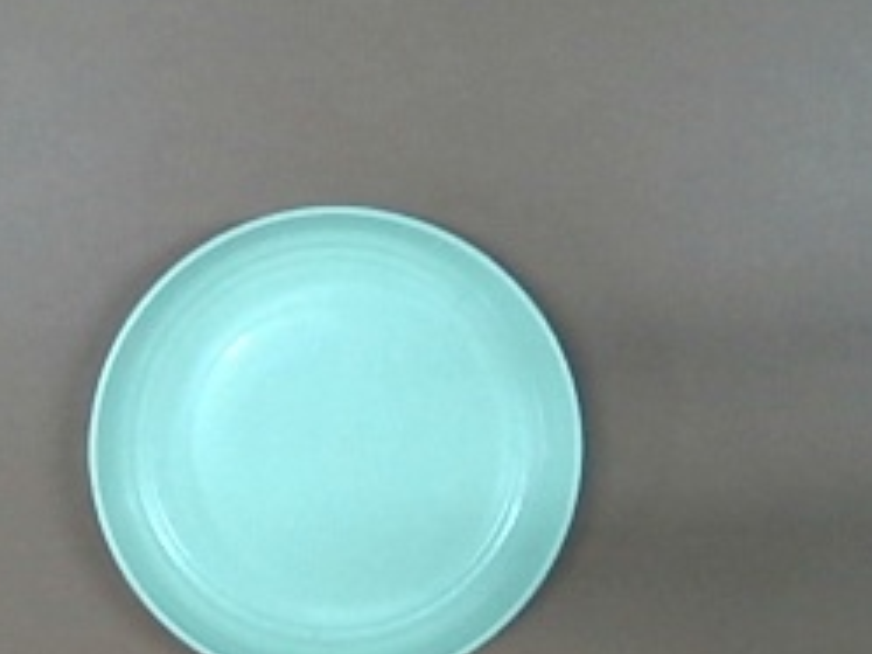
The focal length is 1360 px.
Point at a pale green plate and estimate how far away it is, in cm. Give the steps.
Location: (334, 417)
Opposite edges: (89, 449), (579, 449)
Apparent size = 579 - 89 = 490 px
True size ≈ 19.8 cm
Depth = focal length · true size / apparent size = 1360 · 19.8 / 490 = 55.0 cm
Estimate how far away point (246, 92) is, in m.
0.56
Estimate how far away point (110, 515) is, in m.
0.55
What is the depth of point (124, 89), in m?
0.56
